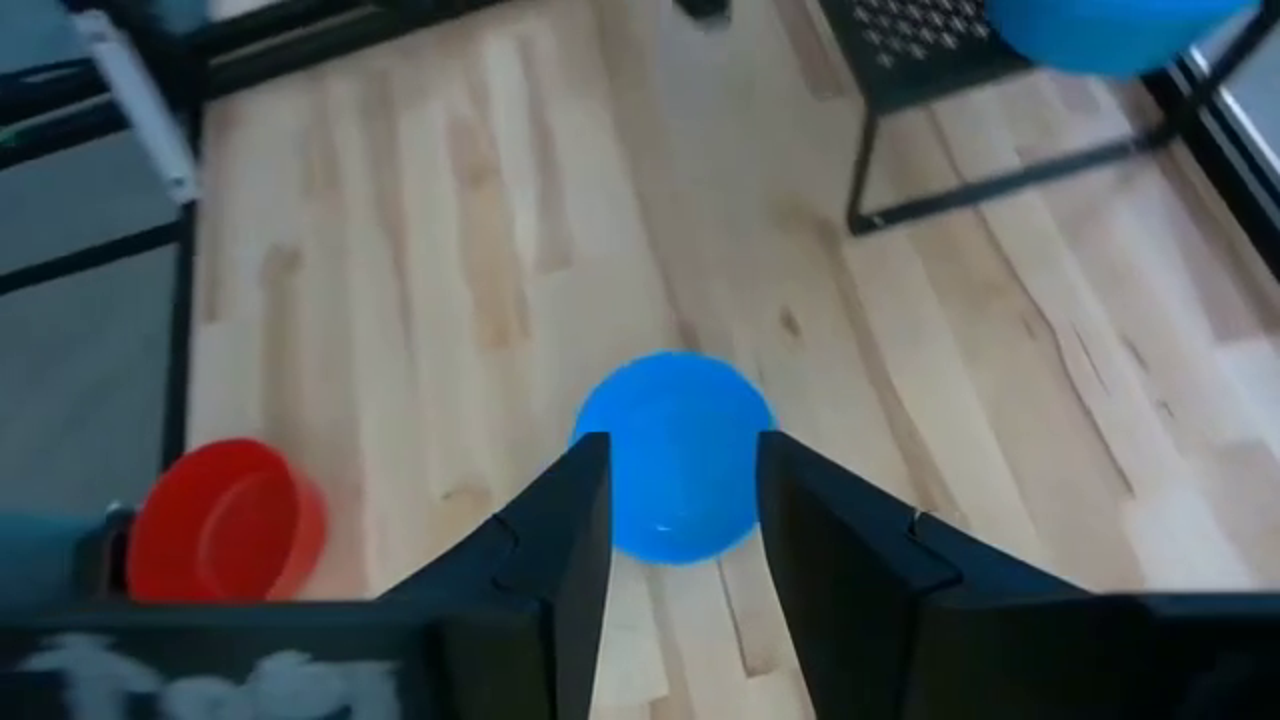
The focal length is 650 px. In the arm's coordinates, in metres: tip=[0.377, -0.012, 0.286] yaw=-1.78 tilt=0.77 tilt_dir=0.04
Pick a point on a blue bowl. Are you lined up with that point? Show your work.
Blue bowl: pixel (683, 413)
Where the gripper would land if lowered vertically: (775, 575)
Error right in the picture ≈ -0.048 m
Error up in the picture ≈ 0.095 m
Picture right, in the arm's axes = (cos(yaw), sin(yaw)) = (cos(-1.78), sin(-1.78)) = (-0.208, -0.978)
Picture up, in the arm's axes = (-sin(yaw), cos(yaw)) = (0.978, -0.208)
Move = error right · picture right + error up · picture up = -0.048 · (-0.208, -0.978) + 0.095 · (0.978, -0.208) = (0.103, 0.027) m
Target = tip + move = (0.377, -0.012) + (0.103, 0.027) = (0.480, 0.015) m
Length of the move = √(0.103² + 0.027²) = 0.106 m
Lined up (within 0.02 m)? 0.106 ≥ 0.02, so no
